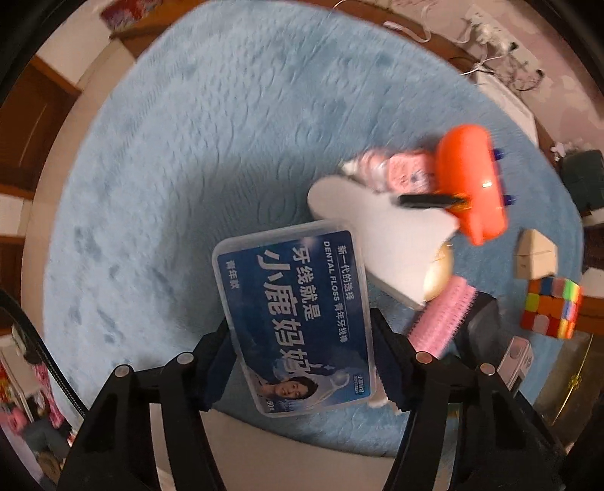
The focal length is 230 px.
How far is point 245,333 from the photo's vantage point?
91mm

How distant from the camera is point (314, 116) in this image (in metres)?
0.143

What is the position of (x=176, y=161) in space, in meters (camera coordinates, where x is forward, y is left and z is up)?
(0.141, 0.092, 0.067)

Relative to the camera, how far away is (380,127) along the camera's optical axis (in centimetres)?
14.5

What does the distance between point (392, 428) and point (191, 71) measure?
0.356m

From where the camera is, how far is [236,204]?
0.467ft

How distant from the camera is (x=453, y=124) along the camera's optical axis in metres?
0.146

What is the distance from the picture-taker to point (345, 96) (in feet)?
0.472

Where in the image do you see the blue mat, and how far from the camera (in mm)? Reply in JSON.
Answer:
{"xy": [189, 159], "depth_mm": 141}

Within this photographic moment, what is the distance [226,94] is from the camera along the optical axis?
0.462 ft

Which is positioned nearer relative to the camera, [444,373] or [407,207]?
[444,373]

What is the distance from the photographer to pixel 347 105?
14.4 cm

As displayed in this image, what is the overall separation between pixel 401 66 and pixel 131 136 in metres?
0.246

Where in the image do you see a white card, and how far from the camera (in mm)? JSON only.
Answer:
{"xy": [393, 242], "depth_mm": 113}

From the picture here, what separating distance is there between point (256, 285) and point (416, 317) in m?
0.118

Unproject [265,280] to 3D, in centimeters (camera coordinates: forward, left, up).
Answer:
(8.9, 1.4, -1.1)

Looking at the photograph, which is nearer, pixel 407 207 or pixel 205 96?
pixel 407 207

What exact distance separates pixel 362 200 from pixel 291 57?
14.3 centimetres

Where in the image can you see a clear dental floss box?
(298, 314)

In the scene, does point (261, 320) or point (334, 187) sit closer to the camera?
point (261, 320)
